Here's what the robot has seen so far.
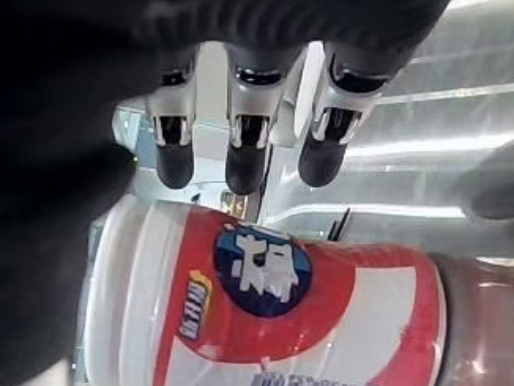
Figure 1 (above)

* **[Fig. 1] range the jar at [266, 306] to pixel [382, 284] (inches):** 1.3
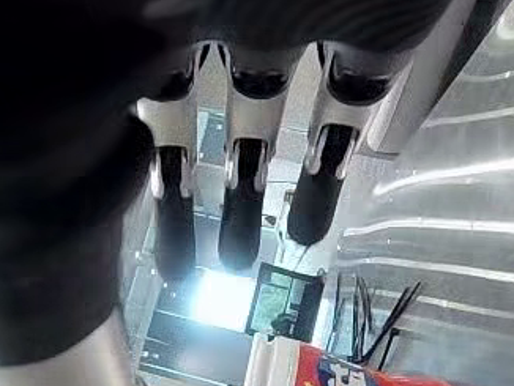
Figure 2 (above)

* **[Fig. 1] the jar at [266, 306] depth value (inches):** 4.8
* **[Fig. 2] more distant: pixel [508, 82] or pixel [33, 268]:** pixel [508, 82]
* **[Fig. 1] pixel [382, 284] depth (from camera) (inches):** 5.3
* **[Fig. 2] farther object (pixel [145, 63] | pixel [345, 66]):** pixel [345, 66]
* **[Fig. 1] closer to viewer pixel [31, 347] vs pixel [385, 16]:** pixel [31, 347]
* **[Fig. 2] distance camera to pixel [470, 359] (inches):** 9.7
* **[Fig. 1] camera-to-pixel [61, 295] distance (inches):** 2.3
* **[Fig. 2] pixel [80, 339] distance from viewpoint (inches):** 2.6
